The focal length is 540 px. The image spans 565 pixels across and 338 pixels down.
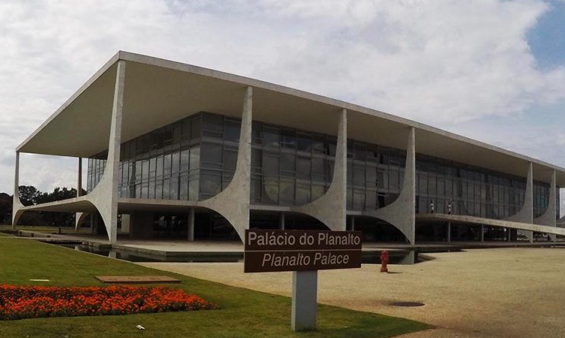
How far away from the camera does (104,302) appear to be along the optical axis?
9837mm

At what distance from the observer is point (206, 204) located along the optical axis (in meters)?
40.5

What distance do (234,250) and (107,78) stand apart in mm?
14461

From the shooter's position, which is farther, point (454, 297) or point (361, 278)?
point (361, 278)

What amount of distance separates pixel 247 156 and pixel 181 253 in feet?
40.3

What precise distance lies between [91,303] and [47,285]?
319 cm

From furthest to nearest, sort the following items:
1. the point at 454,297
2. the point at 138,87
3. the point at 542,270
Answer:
1. the point at 138,87
2. the point at 542,270
3. the point at 454,297

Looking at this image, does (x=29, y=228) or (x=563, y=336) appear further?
(x=29, y=228)

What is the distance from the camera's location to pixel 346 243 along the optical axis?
32.4 ft

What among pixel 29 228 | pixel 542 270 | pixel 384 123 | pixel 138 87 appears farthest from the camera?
pixel 29 228

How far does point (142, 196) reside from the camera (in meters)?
51.5

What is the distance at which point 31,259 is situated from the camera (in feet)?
62.6

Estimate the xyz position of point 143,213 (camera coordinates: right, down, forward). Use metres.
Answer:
(-13.31, 4.29, 51.84)

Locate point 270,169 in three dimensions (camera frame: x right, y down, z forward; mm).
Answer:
(-991, 29, 45873)

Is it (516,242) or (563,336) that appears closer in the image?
(563,336)

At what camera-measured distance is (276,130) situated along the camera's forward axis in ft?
155

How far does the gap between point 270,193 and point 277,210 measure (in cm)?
184

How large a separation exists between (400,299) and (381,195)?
44.0m

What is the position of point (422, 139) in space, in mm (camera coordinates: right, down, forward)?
(14233, -3015, 54196)

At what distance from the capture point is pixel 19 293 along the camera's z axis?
10.3m

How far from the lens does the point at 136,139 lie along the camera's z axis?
55.0 metres

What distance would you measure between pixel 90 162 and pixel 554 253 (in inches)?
2210

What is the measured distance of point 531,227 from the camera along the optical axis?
48.7 metres
